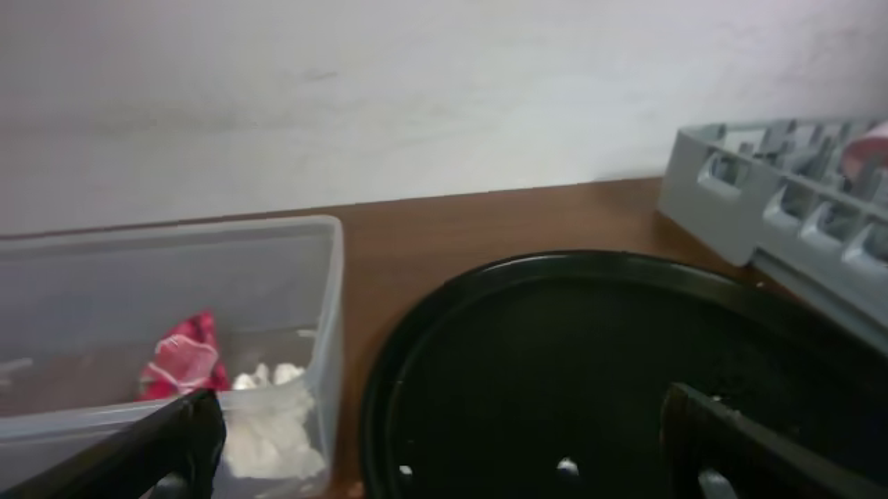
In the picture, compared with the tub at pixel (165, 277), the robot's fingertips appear lower.
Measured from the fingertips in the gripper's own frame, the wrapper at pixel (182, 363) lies 19.4 cm left, 14.9 cm down and 18.9 cm forward.
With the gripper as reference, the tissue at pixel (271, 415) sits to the left.
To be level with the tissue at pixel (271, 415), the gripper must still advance 8.9 cm.
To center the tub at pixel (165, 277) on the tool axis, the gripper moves 22.2 cm left and 10.5 cm down.
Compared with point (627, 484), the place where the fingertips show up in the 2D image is higher.
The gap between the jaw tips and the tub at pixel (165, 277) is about 34.4 cm.
